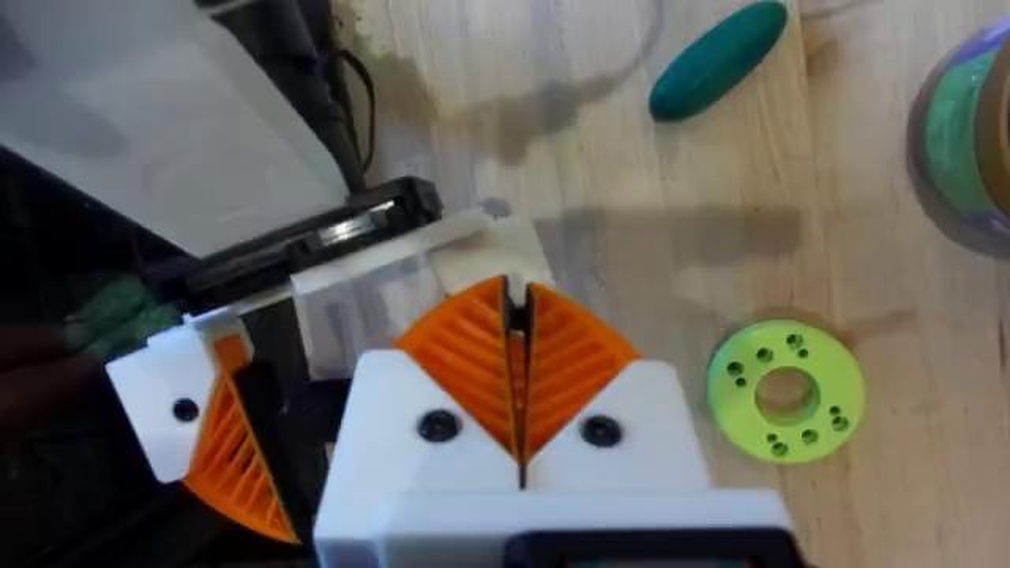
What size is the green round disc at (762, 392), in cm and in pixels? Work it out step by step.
Actual size ~ 9.0 cm
Opposite edges: (707, 392), (864, 392)
Size in the image = 864 - 707 = 157 px
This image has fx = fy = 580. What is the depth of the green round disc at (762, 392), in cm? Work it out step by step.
Distance = focal length * actual size / size in the image = 580 * 9.0 / 157 = 33.2 cm
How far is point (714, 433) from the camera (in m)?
0.379
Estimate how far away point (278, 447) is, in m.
0.241
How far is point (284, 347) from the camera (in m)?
0.419
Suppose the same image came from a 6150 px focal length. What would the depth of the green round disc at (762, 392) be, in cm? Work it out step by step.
Distance = focal length * actual size / size in the image = 6150 * 9.0 / 157 = 352.5 cm
